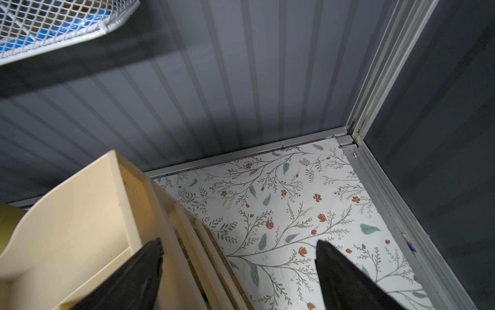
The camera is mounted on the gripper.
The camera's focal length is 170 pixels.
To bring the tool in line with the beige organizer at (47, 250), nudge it left.
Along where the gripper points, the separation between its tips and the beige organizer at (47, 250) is 46 millimeters.
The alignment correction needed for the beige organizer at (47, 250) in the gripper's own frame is 187 millimeters left and 66 millimeters down.
